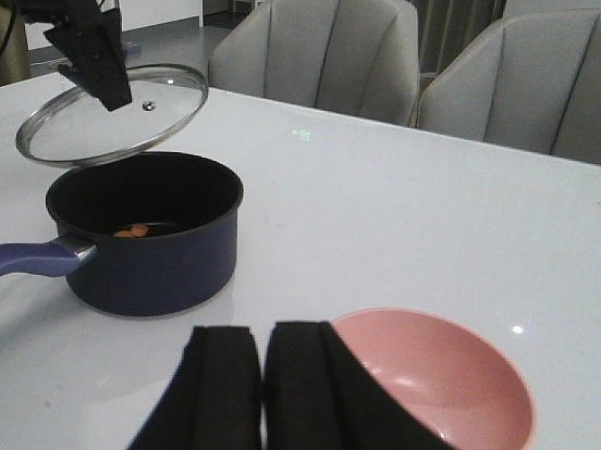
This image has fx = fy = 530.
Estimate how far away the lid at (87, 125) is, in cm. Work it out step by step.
Real size ≈ 16.7 cm
Endpoints: (18, 149), (207, 85)
Size in the image = √((207 − 18)² + (149 − 85)²) = 200 px
Distance = focal length × real size / size in the image = 530 × 16.7 / 200 = 44.3 cm
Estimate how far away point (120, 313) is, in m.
0.452
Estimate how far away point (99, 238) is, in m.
0.410
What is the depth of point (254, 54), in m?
1.238
